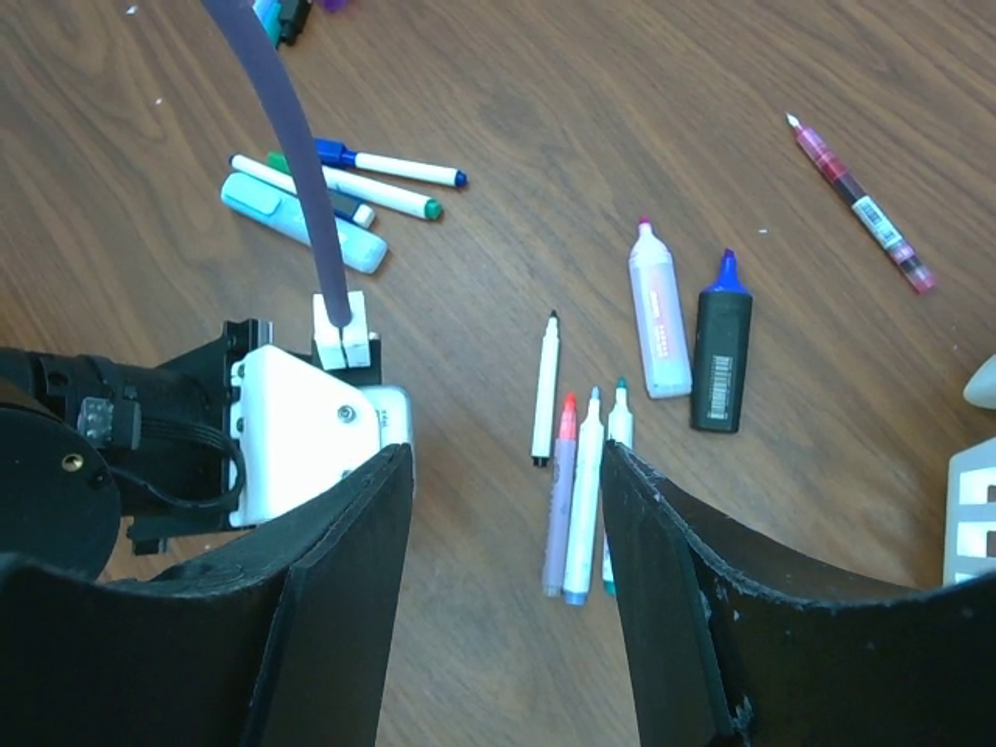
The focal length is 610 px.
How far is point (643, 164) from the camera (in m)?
0.362
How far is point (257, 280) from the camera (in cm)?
38.5
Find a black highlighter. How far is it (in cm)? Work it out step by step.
Pixel: (721, 352)
Endpoints: (714, 431), (730, 250)
Apparent size = √((730 - 714)² + (431 - 250)²) = 182 px
Actual size ≈ 9.9 cm
Depth = focal length · actual size / apparent size = 610 · 9.9 / 182 = 33.2 cm
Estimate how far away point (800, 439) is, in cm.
31.6
